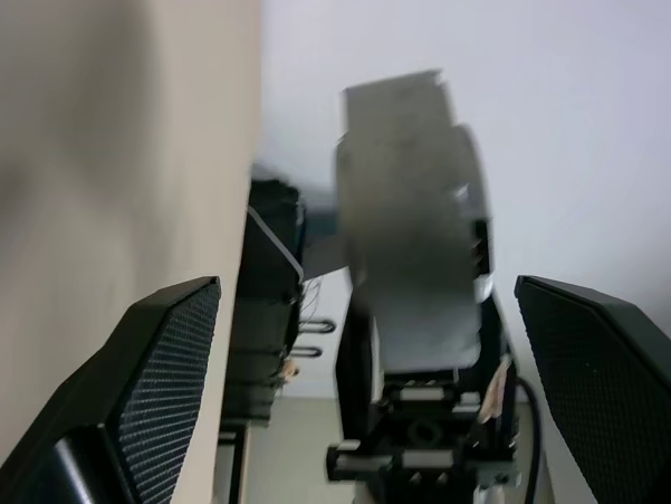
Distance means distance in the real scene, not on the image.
Tell me how far it is between pixel x=663, y=339 and pixel x=192, y=402. Just about 0.081 m.
Is the camera more than 0.03 m away from pixel x=663, y=339? Write 1 for yes and 0 for no. 1
How much distance lies between pixel x=399, y=191 and pixel x=527, y=282, point to point? It's about 0.038 m.
